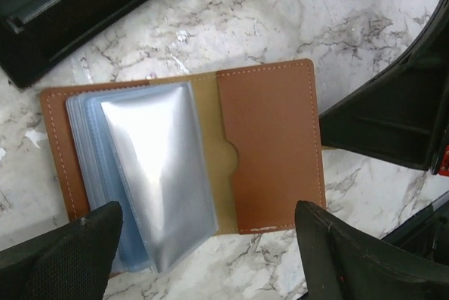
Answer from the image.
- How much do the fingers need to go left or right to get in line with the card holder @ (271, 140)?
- 3.6cm right
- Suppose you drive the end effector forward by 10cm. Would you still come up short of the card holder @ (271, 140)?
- no
